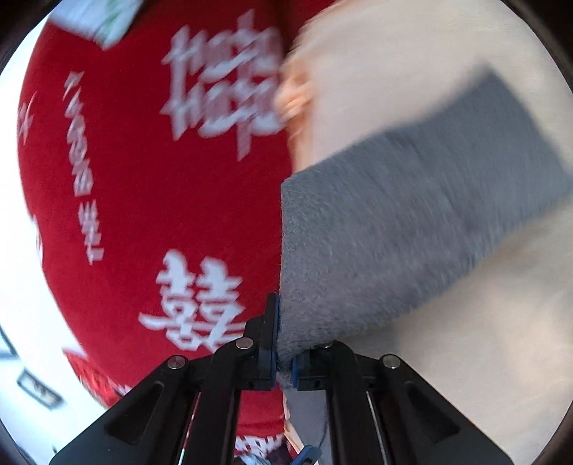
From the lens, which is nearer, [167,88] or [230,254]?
[167,88]

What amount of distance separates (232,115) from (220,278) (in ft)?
0.730

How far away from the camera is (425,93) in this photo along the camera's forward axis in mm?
87

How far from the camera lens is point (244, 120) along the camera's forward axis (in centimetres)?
22.4

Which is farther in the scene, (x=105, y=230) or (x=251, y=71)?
(x=105, y=230)

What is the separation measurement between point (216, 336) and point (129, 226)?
235 millimetres

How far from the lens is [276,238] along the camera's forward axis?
303mm

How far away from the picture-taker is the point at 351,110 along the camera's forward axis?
15.5cm

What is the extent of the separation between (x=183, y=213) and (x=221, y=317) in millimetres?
179

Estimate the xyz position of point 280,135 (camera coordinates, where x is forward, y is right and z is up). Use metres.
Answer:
(0.244, -0.002, 0.132)

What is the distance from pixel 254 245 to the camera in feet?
0.988

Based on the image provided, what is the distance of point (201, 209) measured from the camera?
27.3cm

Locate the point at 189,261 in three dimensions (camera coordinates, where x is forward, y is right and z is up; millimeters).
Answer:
(301, -134, -24)

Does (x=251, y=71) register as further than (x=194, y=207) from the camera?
No

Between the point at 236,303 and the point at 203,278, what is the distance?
6.6 centimetres

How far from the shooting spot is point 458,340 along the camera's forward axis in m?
0.096

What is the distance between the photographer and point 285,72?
0.195 m
